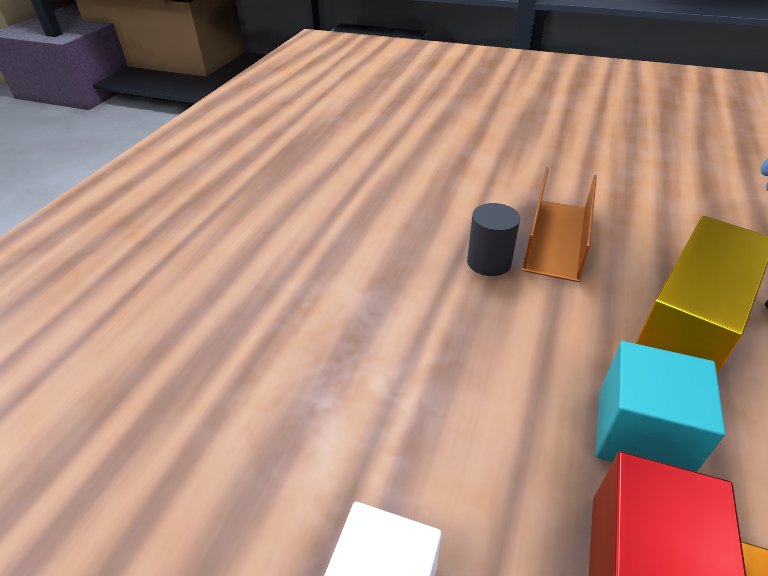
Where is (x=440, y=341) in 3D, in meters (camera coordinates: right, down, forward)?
(0.048, 0.046, 0.448)

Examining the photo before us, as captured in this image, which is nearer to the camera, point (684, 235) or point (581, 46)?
point (684, 235)

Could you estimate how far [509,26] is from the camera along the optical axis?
8.103 ft

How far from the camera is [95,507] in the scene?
1.131ft

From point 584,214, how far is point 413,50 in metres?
0.581

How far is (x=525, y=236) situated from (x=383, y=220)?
0.504ft

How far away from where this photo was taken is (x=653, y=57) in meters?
2.357

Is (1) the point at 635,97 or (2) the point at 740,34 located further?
(2) the point at 740,34

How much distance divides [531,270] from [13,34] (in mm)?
3139

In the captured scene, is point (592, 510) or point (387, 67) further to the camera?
point (387, 67)

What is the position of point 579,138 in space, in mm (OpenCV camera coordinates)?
(267, -204, 717)

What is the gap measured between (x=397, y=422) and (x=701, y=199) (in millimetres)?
459

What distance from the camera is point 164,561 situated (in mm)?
319

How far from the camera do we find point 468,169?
660 millimetres

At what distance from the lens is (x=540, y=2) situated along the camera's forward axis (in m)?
1.793

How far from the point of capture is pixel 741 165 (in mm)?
657

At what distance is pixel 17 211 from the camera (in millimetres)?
2012

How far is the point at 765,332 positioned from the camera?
450 mm

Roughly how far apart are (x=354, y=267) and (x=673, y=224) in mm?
348

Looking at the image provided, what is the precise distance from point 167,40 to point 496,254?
278.6cm

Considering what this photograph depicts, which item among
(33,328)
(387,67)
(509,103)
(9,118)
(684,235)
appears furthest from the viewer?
(9,118)

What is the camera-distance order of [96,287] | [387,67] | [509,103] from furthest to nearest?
[387,67]
[509,103]
[96,287]

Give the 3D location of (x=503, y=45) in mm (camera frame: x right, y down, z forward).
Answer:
(576, -1168, 2532)
